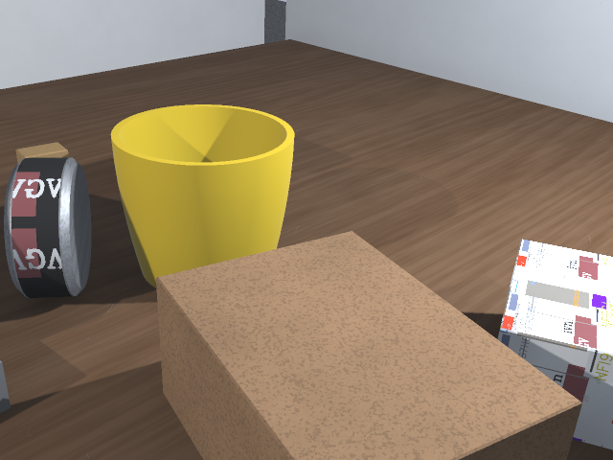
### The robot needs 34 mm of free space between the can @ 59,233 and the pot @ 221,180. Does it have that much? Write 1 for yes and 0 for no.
0

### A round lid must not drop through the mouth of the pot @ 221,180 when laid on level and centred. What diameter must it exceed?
104 mm

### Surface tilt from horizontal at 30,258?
88 deg

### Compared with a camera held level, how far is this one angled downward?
27 deg

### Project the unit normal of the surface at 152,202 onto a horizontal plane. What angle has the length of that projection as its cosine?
5 deg

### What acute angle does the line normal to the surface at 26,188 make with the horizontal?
59 deg

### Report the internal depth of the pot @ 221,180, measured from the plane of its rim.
87 mm

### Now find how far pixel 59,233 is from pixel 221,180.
94 mm

